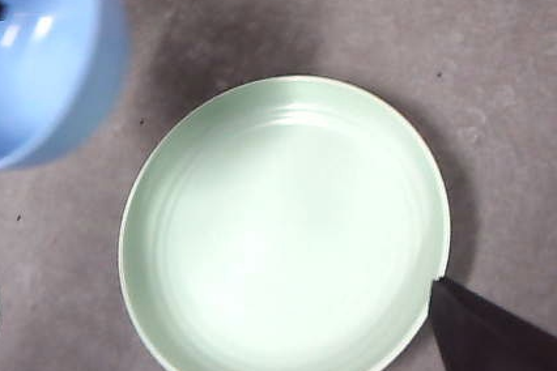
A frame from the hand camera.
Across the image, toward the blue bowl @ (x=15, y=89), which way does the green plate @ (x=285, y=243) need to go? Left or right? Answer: left
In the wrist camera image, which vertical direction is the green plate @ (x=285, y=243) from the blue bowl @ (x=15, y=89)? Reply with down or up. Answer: down
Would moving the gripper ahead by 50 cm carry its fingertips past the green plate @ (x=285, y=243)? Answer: Yes
